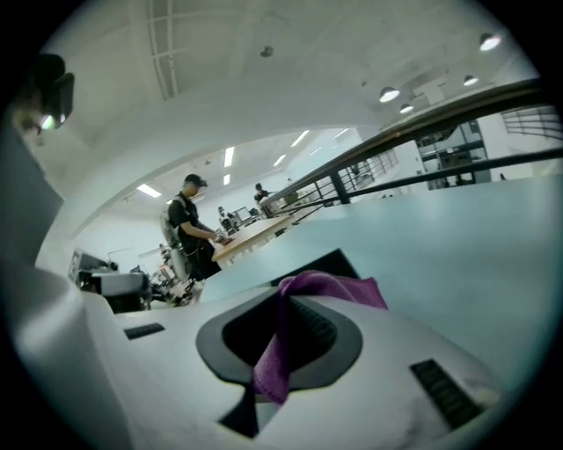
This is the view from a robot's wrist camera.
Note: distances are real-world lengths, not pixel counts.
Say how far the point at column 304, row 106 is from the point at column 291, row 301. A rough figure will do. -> The real-world distance between the point at column 304, row 106 and the point at column 291, row 301 is approximately 359 cm.
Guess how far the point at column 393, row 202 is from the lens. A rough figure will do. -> The point at column 393, row 202 has a depth from the camera of 42 cm.
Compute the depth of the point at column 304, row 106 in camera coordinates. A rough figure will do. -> The camera depth at the point at column 304, row 106 is 244 cm.
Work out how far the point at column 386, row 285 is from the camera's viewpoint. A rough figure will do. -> Looking through the camera, the point at column 386, row 285 is about 16 cm away.
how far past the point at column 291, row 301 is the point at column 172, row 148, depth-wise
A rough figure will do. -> With the point at column 291, row 301 set to zero depth, the point at column 172, row 148 sits at 139 cm.
